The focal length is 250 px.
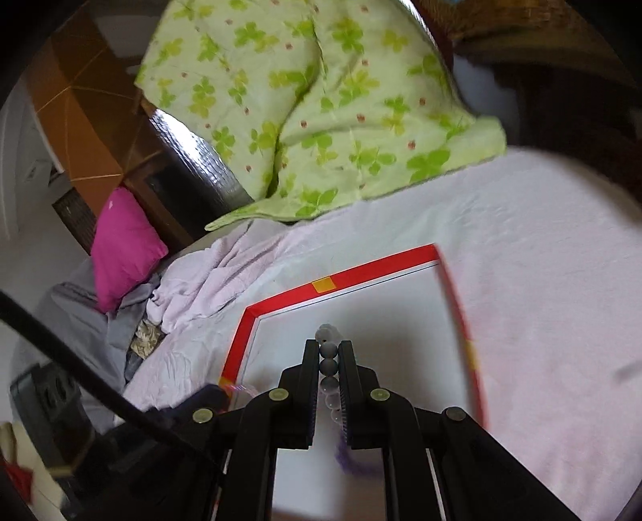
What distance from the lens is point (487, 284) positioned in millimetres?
207

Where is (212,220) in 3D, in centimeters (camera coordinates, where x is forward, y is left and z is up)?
(94.1, 47.4, 26.2)

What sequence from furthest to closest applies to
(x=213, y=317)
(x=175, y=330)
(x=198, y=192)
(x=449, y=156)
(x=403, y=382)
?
(x=198, y=192), (x=175, y=330), (x=213, y=317), (x=449, y=156), (x=403, y=382)

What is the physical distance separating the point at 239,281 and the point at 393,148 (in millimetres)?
451

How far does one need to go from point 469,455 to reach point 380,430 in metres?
0.030

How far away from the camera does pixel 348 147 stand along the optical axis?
0.540m

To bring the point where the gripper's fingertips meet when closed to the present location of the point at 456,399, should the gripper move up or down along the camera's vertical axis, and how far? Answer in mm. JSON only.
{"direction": "down", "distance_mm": 51}

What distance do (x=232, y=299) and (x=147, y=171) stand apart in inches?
27.71

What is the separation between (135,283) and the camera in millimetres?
650

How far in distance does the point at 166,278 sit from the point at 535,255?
803 millimetres

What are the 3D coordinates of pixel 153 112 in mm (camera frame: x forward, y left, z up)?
(626, 690, 683)

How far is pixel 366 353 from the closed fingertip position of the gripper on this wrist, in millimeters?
103

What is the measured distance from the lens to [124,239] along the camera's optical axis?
23.58 inches

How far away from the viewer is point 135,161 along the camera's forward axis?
0.636 m

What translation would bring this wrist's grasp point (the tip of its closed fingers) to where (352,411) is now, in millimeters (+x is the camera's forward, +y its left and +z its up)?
(-55, -8, -6)

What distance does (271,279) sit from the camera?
439mm

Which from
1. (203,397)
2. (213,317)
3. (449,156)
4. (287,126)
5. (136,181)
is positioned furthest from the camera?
(136,181)

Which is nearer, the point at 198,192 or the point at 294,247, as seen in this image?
the point at 294,247

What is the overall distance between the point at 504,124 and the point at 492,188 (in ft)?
1.881

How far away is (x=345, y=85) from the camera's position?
0.511m

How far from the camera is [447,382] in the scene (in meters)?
0.165

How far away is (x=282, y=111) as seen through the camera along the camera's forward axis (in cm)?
56.0

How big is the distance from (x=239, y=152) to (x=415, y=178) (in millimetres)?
546

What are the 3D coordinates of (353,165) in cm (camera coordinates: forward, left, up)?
(53.2, -6.7, 27.6)

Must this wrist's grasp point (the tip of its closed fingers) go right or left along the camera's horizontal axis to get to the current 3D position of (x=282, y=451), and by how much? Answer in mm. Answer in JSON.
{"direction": "left", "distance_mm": 41}

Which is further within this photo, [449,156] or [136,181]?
[136,181]

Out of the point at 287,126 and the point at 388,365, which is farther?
the point at 287,126
